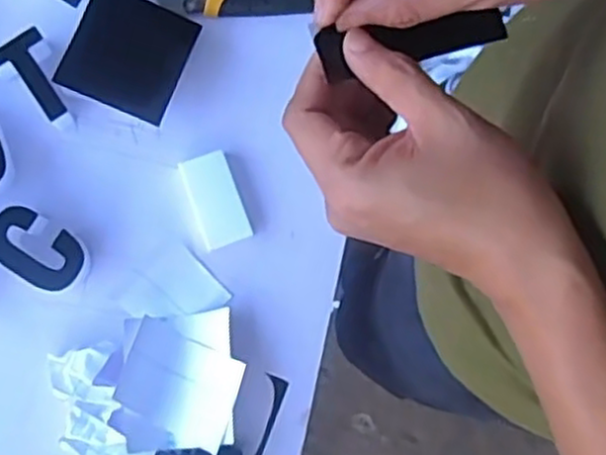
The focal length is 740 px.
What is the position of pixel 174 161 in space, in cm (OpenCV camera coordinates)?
(-11.8, -6.0, 66.4)

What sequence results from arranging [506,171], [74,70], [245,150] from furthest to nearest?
1. [245,150]
2. [74,70]
3. [506,171]

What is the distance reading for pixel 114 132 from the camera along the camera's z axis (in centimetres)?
65.8

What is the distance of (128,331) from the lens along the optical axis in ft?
2.05

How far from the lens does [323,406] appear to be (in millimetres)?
1362

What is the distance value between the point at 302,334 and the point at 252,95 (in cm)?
22.2

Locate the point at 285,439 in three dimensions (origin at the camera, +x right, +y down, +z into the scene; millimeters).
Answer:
(-17, 174, 641)

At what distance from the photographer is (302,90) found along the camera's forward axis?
0.34 metres

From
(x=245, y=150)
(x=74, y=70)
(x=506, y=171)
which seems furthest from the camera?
(x=245, y=150)

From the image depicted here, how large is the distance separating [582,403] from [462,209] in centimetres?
9.5

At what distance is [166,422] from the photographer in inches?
24.51

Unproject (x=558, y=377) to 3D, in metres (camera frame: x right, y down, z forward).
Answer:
(0.106, 0.061, 0.334)

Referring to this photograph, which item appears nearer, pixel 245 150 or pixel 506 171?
pixel 506 171

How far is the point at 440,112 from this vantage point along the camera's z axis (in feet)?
1.06

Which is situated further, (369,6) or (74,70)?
(74,70)

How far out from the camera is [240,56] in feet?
2.23

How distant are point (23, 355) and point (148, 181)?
18.4cm

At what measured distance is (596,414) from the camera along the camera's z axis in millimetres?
330

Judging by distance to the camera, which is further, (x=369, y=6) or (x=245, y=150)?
(x=245, y=150)

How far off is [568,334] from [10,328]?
47.4 centimetres

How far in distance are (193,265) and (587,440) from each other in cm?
38.5

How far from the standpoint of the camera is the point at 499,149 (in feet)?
1.06

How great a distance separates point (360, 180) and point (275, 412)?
36.8 centimetres
